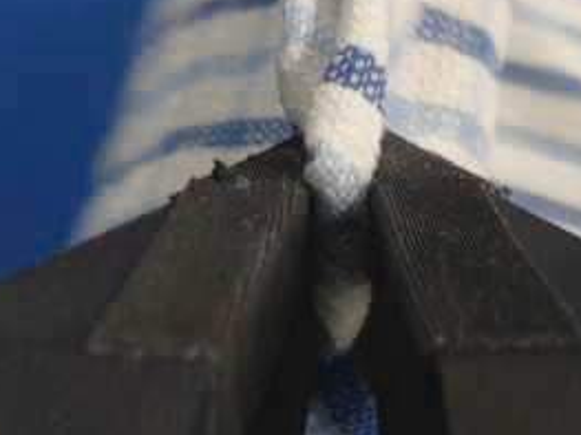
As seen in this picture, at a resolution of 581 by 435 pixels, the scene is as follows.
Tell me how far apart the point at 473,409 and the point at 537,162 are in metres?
0.20

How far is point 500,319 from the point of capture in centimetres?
9.7

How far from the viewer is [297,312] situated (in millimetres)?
128

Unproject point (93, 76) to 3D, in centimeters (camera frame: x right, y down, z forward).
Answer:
(-4.0, -2.9, 28.7)

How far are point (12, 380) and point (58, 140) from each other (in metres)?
0.20

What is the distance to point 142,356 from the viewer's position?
8.7 centimetres

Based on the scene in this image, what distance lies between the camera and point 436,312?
99 mm

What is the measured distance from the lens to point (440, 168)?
13.8cm

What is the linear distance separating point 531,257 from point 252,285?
2.3 cm

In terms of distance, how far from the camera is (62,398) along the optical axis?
8.3cm

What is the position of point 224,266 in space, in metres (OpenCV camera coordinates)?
(-0.005, 0.004, 0.105)

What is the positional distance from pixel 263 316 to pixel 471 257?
0.056 feet

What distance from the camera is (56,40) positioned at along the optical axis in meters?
0.29

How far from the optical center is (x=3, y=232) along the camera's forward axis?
0.27m

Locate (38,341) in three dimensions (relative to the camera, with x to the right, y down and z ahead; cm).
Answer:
(-1.7, 0.8, 9.4)

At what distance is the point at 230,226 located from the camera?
11.5 cm
